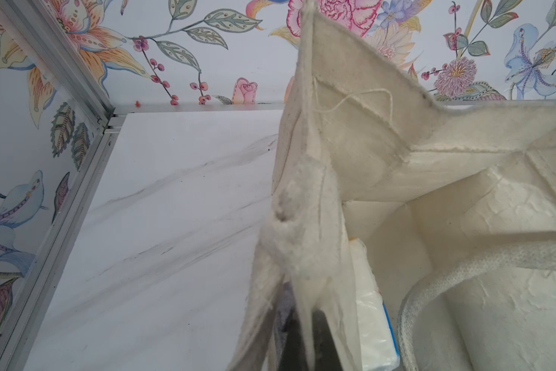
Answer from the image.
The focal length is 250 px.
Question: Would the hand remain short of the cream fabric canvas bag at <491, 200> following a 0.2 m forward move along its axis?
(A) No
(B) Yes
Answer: (A)

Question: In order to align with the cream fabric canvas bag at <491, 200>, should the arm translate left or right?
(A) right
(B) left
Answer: (A)

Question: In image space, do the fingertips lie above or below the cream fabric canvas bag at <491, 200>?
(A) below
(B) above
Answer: (A)

